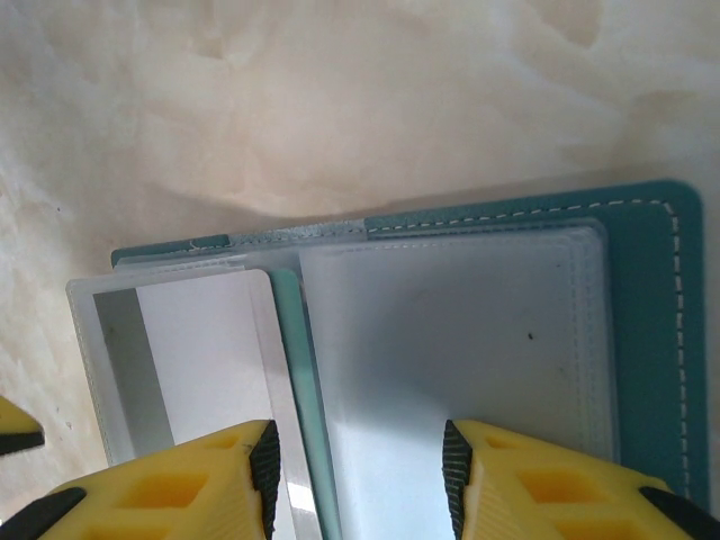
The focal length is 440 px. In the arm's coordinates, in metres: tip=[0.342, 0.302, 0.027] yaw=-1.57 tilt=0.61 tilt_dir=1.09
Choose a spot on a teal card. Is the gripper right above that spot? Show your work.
Teal card: pixel (295, 371)
Spot straight below the gripper: (382, 424)
Gap right in the image ≈ -0.022 m
Gap up in the image ≈ 0.009 m
Image right, in the arm's axes = (cos(yaw), sin(yaw)) = (cos(-1.57), sin(-1.57)) = (0.001, -1.000)
Image up, in the arm's axes = (-sin(yaw), cos(yaw)) = (1.000, 0.001)
Move = gap right × image right + gap up × image up = -0.022 × (0.001, -1.000) + 0.009 × (1.000, 0.001) = (0.009, 0.022) m
New position = tip + move = (0.342, 0.302) + (0.009, 0.022) = (0.351, 0.324) m
Distance to move = √(0.009² + 0.022²) = 0.024 m
Lined up (within 0.02 m)? 0.024 ≥ 0.02, so no
